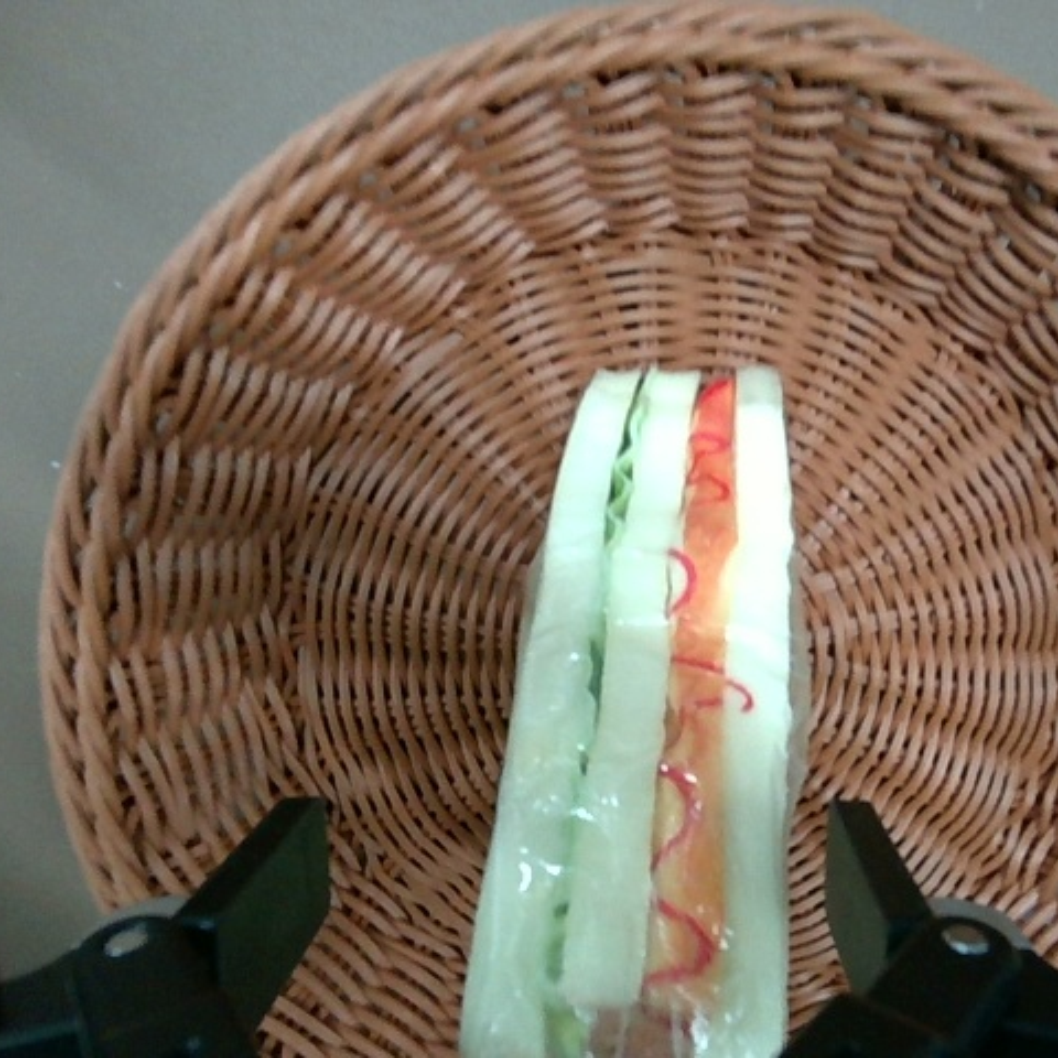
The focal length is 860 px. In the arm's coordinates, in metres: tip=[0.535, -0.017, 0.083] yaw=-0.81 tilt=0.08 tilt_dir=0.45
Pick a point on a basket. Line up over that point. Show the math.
Basket: at (201, 552)
Going straight down, the gripper lands at: (584, 814)
Error right in the picture ≈ -0.096 m
Error up in the picture ≈ 0.046 m
Picture right, in the arm's axes = (cos(yaw), sin(yaw)) = (cos(-0.81), sin(-0.81)) = (0.689, -0.724)
Picture up, in the arm's axes = (-sin(yaw), cos(yaw)) = (0.724, 0.689)
Move = error right * picture right + error up * picture up = -0.096 * (0.689, -0.724) + 0.046 * (0.724, 0.689) = (-0.033, 0.101) m
Goal = tip + move = (0.535, -0.017) + (-0.033, 0.101) = (0.502, 0.084) m
Distance to move = sqrt((-0.033)^2 + 0.101^2) = 0.106 m
Lined up to begin with (within 0.02 m)? 0.106 >= 0.02, so no
